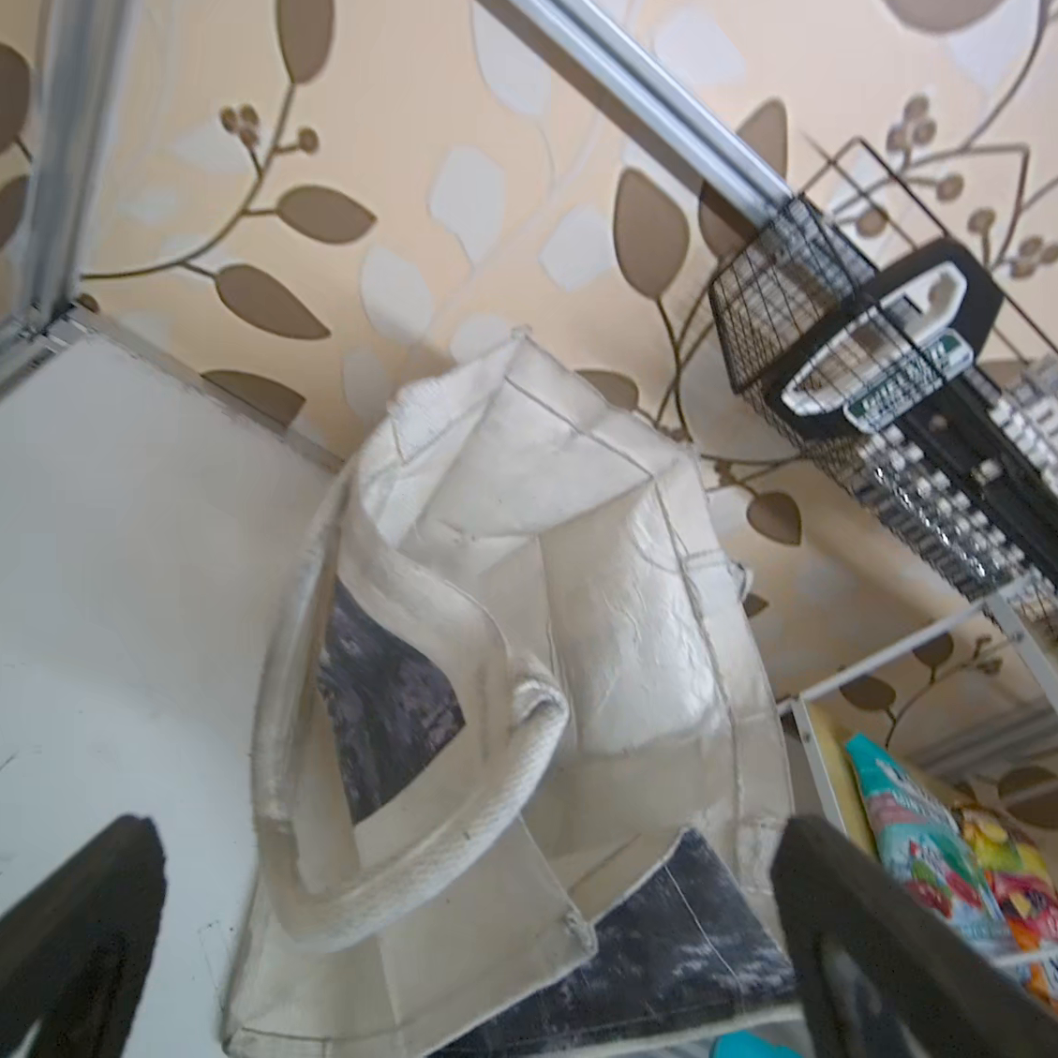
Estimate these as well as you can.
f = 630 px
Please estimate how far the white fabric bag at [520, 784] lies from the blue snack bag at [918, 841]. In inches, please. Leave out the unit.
17.4
